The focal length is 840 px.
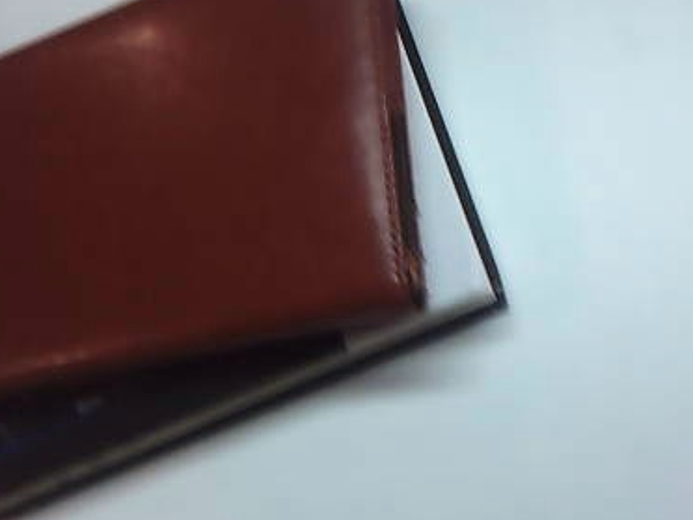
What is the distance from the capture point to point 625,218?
270mm

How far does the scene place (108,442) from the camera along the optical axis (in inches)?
12.17

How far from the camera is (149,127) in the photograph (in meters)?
0.312

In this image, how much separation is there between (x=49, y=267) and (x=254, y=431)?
0.098 metres

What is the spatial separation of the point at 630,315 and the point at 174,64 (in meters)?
0.183

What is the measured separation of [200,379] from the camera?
29.7 centimetres

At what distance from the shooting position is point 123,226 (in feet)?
1.003

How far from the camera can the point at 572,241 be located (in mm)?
275

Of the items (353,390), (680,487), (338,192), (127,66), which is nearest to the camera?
(680,487)

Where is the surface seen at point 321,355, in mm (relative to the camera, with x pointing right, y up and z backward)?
(-8, -32, -280)

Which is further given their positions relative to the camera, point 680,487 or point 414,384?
point 414,384

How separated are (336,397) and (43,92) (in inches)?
6.73

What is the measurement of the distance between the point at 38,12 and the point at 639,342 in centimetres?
33.6

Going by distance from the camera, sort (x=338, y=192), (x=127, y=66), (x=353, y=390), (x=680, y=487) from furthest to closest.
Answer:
(x=127, y=66), (x=353, y=390), (x=338, y=192), (x=680, y=487)

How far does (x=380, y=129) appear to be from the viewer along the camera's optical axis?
269 mm

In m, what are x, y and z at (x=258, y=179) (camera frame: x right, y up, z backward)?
(-0.030, 0.027, -0.284)

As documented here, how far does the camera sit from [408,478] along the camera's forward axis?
27.8 cm

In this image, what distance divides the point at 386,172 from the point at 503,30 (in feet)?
0.273

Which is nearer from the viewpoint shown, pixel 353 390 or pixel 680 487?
pixel 680 487

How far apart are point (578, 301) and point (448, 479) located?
0.071 metres

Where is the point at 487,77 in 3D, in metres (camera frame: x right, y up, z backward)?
(0.050, 0.065, -0.306)

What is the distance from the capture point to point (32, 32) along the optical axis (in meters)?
0.431

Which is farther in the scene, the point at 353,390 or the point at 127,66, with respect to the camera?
the point at 127,66
